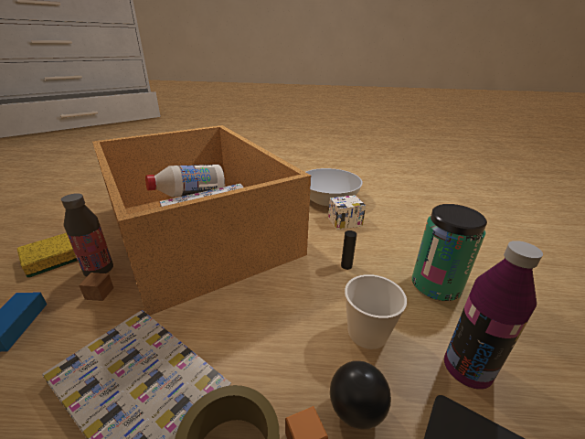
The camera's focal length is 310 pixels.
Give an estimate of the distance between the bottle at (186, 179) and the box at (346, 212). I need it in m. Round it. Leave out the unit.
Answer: 0.34
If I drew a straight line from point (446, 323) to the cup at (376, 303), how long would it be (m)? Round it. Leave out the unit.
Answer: 0.12
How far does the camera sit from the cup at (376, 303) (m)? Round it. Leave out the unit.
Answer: 0.47
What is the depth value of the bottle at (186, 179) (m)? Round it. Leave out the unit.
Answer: 0.61
